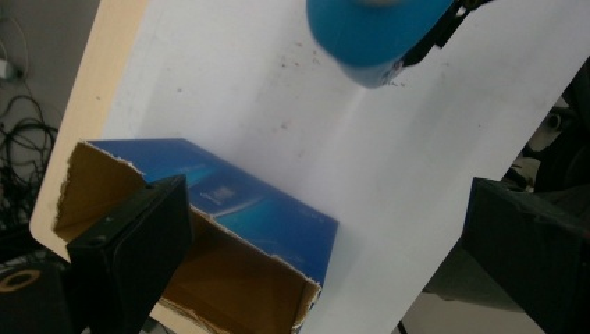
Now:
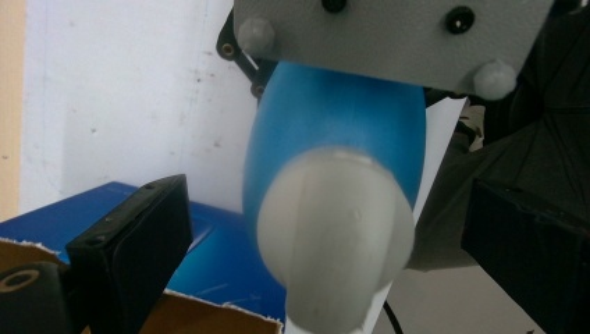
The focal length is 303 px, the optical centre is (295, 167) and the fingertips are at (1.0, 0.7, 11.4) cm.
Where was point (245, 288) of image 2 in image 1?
[291, 250]
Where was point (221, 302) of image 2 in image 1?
[271, 253]
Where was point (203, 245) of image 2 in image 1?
[258, 207]
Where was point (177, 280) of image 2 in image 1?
[234, 224]
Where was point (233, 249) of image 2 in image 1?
[282, 219]
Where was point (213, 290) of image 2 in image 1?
[264, 242]
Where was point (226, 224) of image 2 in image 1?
[277, 199]
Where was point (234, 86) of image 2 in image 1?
[313, 77]
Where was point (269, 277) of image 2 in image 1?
[311, 249]
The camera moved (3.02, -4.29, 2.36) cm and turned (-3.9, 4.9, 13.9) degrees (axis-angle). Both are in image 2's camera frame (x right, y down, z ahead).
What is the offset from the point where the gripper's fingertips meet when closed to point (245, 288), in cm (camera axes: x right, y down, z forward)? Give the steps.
In image 1: (291, 250)
Lens distortion: small
Without the rotation = (291, 250) rotated by (3.9, -4.9, -13.9) degrees = (283, 230)
Parallax in y = 230 − 288 = -58 px
Pixels from centre = 230 − 167 = 63 px
Depth = (focal length × move down − pixels from centre × move ahead) / parallax = (303 × (-4.29) − 63 × 2.36) / (-58) = (-1299.87 − 148.68) / (-58) = -1448.55 / (-58) = 25.0 cm
Right of the camera = (x − centre x) × depth / focal length = (245 − 295) × 25.0 / 303 = -4.1 cm
Down from the camera = (y − centre y) × depth / focal length = (288 − 167) × 25.0 / 303 = 10.0 cm
Offset = (right, down, depth) − fingertips = (-4.1, 10.0, 25.0) − (1.0, 0.7, 11.4) = (-5.1, 9.3, 13.6) cm
Between the fingers? no
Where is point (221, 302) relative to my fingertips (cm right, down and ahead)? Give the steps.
In image 1: (271, 253)
Lens distortion: small
Without the rotation = (271, 253) rotated by (3.9, -4.9, -13.9) degrees = (264, 238)
Parallax in y = 238 − 302 = -64 px
Pixels from centre = 238 − 167 = 71 px
Depth = (focal length × move down − pixels from centre × move ahead) / parallax = (303 × (-4.29) − 71 × 2.36) / (-64) = (-1299.87 − 167.56) / (-64) = -1467.43 / (-64) = 22.9 cm
Right of the camera = (x − centre x) × depth / focal length = (221 − 295) × 22.9 / 303 = -5.6 cm
Down from the camera = (y − centre y) × depth / focal length = (302 − 167) × 22.9 / 303 = 10.2 cm
Offset = (right, down, depth) − fingertips = (-5.6, 10.2, 22.9) − (1.0, 0.7, 11.4) = (-6.6, 9.5, 11.5) cm
Between the fingers? no
